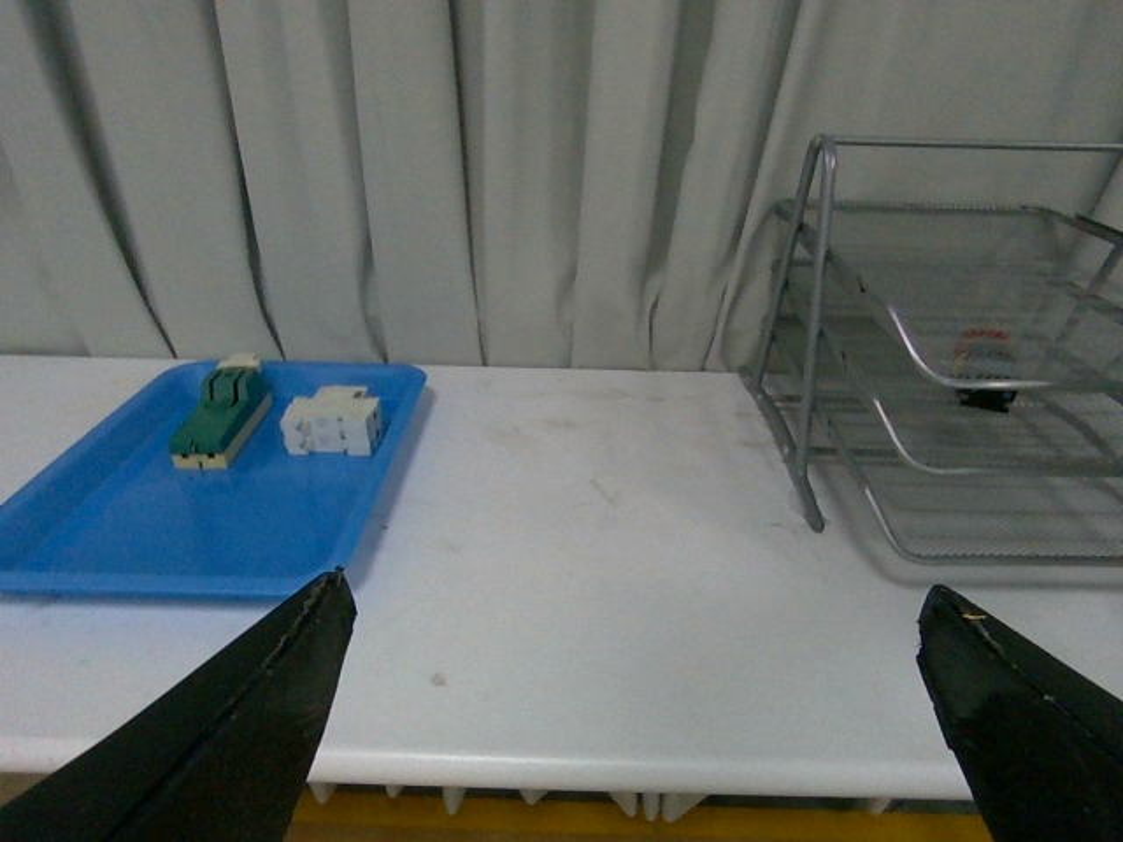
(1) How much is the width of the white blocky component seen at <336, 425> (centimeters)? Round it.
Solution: Approx. 8 centimeters.
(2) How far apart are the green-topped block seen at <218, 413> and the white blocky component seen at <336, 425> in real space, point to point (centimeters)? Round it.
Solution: Approx. 11 centimeters.
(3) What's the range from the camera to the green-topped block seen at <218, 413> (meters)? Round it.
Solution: Approx. 0.61 meters.
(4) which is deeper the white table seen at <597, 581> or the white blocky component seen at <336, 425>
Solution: The white blocky component.
